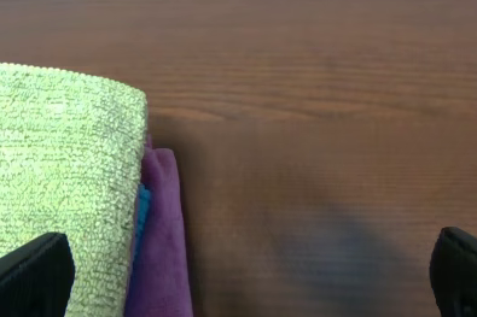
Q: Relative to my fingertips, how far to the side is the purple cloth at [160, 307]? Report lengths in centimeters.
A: Maybe 4 centimeters left.
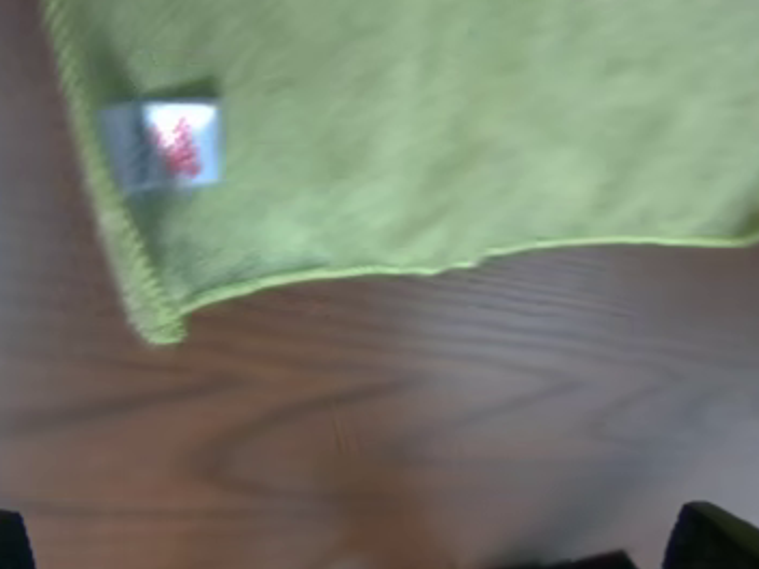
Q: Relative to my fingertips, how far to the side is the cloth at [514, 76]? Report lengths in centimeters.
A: Maybe 5 centimeters right.
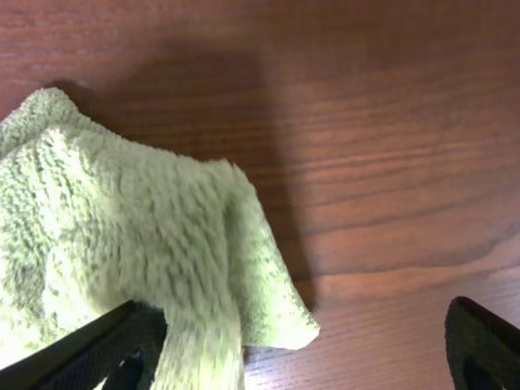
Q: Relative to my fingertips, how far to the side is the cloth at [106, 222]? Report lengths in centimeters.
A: Maybe 7 centimeters left.
